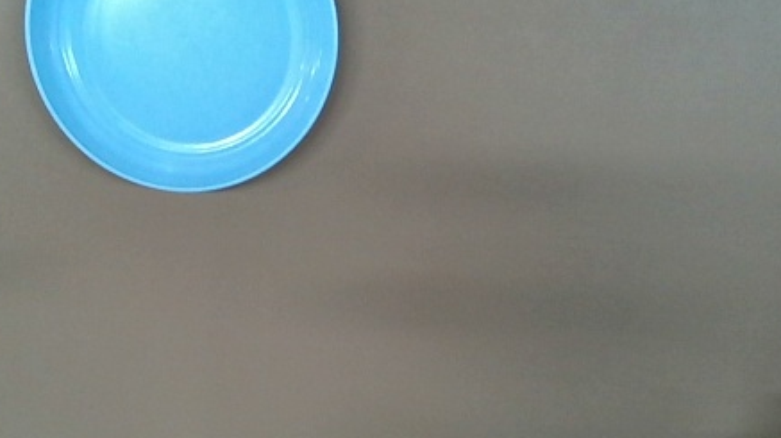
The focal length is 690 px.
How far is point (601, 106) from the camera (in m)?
0.475
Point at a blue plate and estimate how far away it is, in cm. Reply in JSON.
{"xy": [183, 33], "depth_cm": 45.3}
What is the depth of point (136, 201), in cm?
49.1
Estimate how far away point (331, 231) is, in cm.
49.8
